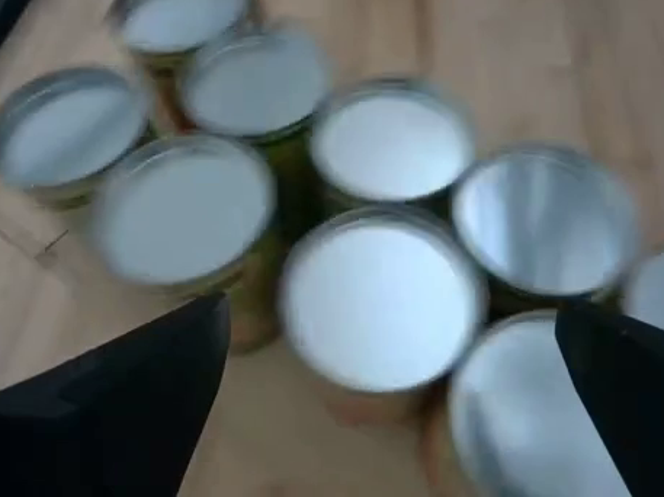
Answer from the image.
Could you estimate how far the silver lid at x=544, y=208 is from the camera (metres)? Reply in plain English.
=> From the viewpoint of this photo, the silver lid at x=544, y=208 is 0.176 m away.
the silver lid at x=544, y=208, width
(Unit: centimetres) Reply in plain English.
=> The span of the silver lid at x=544, y=208 from edge to edge is 6.6 cm.
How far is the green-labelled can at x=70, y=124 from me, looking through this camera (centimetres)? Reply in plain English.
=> From the lens, the green-labelled can at x=70, y=124 is about 19.6 cm away.
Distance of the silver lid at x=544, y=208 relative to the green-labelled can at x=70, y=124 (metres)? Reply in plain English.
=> The silver lid at x=544, y=208 lies at a distance from the green-labelled can at x=70, y=124 of about 0.195 m.
